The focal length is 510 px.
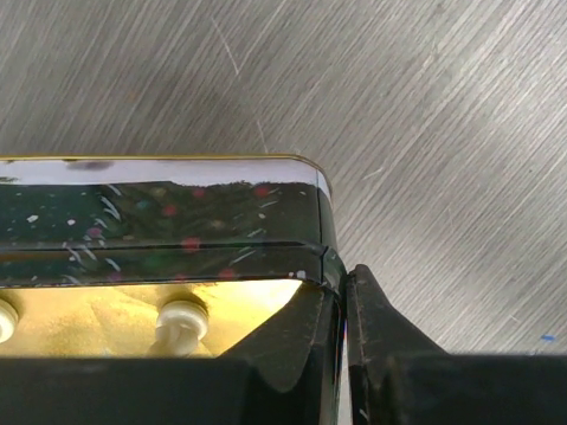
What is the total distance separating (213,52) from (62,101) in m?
0.08

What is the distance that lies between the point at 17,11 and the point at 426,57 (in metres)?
0.20

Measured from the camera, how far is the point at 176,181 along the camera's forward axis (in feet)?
0.45

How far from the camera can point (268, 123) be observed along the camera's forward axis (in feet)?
0.85

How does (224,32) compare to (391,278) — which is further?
(391,278)

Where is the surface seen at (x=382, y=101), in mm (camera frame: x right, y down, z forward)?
(49, -55, 249)

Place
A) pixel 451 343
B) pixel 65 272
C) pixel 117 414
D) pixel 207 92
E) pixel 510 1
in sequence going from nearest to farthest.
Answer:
pixel 117 414
pixel 65 272
pixel 510 1
pixel 207 92
pixel 451 343

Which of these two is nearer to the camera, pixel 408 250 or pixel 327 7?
pixel 327 7

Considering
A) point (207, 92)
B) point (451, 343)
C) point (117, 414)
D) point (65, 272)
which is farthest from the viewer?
point (451, 343)

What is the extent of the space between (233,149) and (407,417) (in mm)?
242

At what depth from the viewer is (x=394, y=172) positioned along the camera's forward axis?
25.8 cm

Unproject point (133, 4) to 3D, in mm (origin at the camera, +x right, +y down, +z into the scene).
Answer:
(-70, -99, 253)

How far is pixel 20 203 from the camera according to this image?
132mm

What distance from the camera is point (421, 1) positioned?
23.3 centimetres

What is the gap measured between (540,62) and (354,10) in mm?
93

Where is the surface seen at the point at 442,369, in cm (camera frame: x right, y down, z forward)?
(1.0, 1.0, 3.2)

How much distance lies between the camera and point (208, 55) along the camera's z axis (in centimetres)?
25.5

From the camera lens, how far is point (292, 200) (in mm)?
131

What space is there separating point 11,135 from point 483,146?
242 mm

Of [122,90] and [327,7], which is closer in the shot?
[327,7]

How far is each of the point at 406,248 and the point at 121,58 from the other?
0.566ft

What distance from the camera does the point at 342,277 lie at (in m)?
0.13

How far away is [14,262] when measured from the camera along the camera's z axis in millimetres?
120
